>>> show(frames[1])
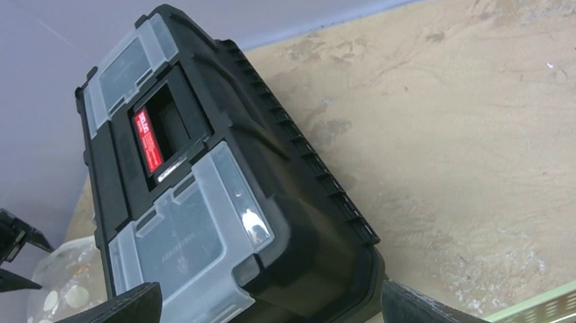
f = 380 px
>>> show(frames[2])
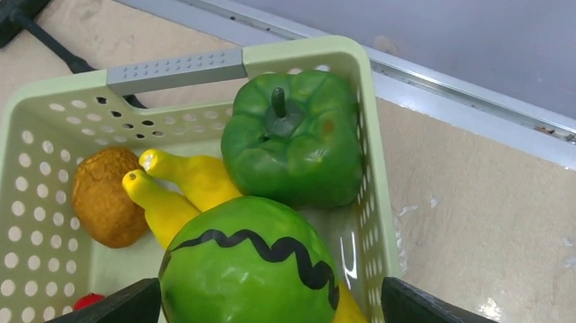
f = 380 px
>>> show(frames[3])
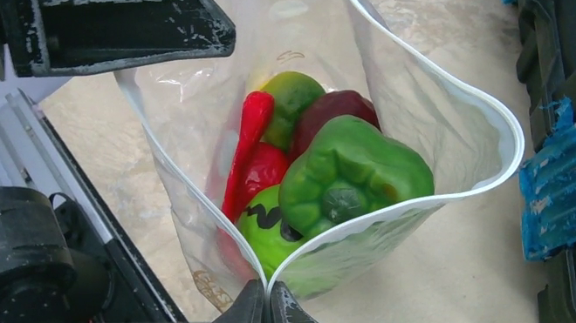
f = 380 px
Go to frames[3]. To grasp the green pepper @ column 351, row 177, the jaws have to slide right.
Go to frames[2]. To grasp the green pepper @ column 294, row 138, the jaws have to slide right.
